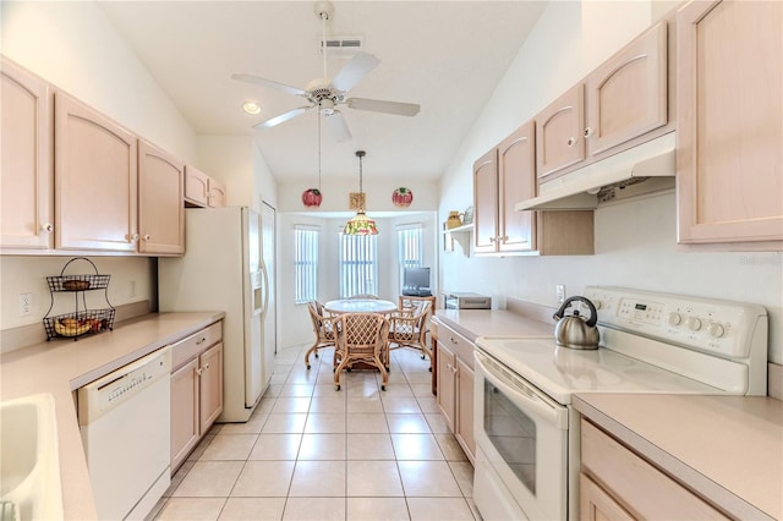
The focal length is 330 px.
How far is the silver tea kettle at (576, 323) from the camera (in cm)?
155.4
